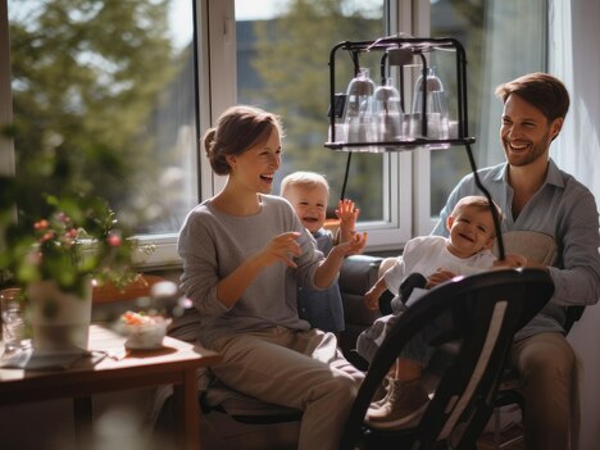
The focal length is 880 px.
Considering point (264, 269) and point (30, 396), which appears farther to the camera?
point (264, 269)

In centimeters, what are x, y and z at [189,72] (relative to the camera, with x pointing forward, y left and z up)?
(308, 39, 53)

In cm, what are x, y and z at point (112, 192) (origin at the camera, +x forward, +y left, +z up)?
(295, 63, 11)

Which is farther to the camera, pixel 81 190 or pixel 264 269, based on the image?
pixel 264 269

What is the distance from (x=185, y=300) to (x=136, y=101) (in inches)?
45.8

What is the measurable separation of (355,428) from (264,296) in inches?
23.3

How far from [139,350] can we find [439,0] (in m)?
2.15

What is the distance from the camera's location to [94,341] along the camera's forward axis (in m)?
2.24

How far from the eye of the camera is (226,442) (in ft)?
10.3

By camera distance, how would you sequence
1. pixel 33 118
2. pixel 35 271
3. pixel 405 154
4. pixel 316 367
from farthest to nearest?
pixel 405 154 > pixel 33 118 > pixel 316 367 > pixel 35 271

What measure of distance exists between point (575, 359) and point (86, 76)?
1.73 m

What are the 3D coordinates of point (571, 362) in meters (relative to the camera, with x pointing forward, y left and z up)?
(2.51, -0.78, -0.39)

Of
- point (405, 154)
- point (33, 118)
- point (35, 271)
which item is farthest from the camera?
point (405, 154)

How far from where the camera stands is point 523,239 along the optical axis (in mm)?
2762

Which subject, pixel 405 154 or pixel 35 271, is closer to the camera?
pixel 35 271

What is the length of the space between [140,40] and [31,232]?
4.53 feet

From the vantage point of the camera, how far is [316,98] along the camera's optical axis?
11.0ft

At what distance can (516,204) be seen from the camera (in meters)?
2.90

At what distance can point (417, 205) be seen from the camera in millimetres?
3570

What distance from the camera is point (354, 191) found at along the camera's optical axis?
3.54 meters

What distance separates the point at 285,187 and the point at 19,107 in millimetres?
873

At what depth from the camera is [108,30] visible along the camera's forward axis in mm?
2911

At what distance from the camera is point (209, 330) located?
2.50m
